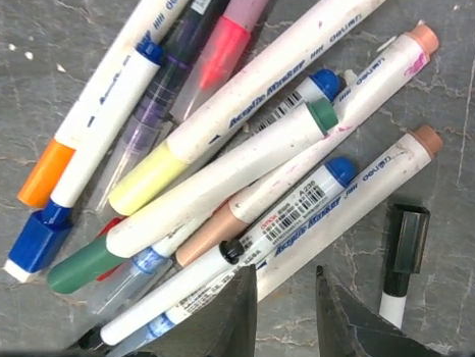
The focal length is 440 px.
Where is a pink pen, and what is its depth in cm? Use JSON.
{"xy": [230, 35], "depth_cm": 15.1}
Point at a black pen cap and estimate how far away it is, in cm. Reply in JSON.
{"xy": [408, 216], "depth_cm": 15.6}
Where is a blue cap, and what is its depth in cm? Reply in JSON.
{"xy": [338, 165], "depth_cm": 15.8}
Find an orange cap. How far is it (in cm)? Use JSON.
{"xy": [50, 165], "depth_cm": 16.8}
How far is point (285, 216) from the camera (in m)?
0.161
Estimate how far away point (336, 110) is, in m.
0.152
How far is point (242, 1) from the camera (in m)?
0.149
